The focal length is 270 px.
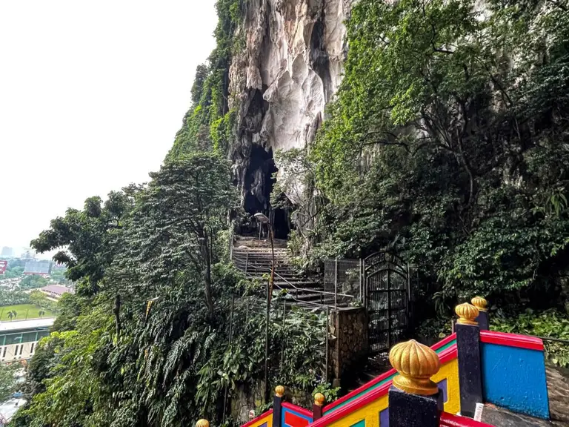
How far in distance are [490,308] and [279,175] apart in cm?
998

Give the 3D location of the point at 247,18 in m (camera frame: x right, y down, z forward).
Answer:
(-2.23, -11.84, 16.41)

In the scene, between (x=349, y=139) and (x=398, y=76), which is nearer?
(x=398, y=76)

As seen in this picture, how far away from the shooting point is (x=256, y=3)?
50.9 ft

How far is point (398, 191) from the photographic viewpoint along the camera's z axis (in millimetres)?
7816

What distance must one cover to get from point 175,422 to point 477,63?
415 inches

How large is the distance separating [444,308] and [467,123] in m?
4.70

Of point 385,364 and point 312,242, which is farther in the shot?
point 312,242

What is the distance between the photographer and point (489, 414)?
2.01m

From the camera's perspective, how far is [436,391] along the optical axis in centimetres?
119

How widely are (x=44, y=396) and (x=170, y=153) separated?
17819 mm

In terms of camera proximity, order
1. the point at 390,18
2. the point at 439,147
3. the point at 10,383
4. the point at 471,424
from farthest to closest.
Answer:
the point at 10,383, the point at 439,147, the point at 390,18, the point at 471,424

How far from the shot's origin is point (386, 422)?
1930mm

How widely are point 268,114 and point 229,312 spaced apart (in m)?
12.4

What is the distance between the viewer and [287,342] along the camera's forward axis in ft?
16.6

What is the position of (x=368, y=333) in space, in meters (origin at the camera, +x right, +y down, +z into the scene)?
(1.57, 2.23, 5.04)

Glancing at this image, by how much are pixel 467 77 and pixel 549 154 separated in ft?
7.98

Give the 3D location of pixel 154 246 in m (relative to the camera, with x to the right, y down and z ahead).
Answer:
(-3.56, 0.90, 7.38)

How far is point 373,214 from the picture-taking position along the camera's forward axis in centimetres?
774

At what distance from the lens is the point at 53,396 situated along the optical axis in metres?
7.97

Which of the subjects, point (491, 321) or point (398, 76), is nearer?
point (491, 321)

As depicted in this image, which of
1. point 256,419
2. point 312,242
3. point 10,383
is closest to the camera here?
point 256,419

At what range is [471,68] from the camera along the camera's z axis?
637 cm
